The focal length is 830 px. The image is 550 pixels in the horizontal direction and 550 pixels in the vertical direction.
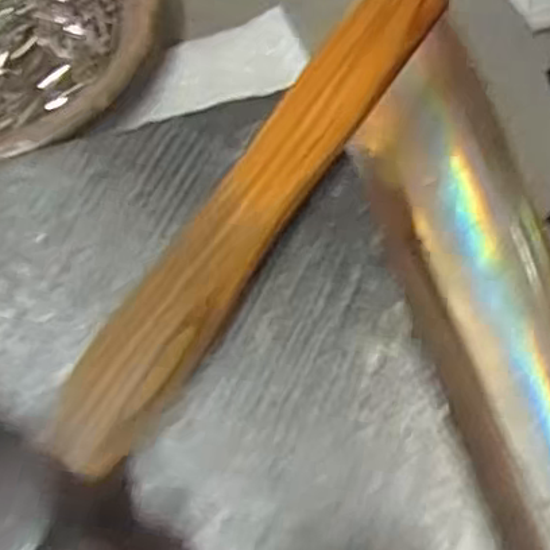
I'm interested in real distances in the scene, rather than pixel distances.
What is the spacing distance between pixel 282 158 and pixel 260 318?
0.111 feet

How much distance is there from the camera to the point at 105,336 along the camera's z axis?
0.535 feet

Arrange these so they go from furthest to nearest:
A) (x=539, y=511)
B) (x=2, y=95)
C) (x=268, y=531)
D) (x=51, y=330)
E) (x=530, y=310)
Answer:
(x=2, y=95), (x=530, y=310), (x=539, y=511), (x=51, y=330), (x=268, y=531)

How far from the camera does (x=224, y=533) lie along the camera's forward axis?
0.525ft

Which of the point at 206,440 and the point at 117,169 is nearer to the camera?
the point at 206,440

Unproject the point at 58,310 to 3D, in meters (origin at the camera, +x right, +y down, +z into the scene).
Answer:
(-0.045, 0.007, 0.182)

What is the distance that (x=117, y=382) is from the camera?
0.157 metres

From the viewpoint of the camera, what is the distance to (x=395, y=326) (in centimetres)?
17.1

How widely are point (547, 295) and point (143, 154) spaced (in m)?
0.120

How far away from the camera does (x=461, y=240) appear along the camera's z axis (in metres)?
0.240

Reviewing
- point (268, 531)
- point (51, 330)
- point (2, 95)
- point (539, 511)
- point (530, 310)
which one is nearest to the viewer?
point (268, 531)

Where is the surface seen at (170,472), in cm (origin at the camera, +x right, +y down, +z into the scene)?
(-1.9, 3.7, 16.6)

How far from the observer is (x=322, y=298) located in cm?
17.5

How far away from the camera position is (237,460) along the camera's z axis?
16.5cm

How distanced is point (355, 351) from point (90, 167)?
0.245ft

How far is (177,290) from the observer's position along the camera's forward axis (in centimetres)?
16.3

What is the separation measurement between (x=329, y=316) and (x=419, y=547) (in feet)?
0.156

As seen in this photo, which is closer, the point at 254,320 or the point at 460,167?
the point at 254,320

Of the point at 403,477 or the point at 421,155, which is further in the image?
the point at 421,155

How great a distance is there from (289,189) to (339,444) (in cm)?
5.2

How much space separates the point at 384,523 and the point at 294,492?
0.058 ft

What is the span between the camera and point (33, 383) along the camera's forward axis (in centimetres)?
17.6

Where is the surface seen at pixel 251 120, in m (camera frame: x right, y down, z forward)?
(-0.005, -0.037, 0.195)
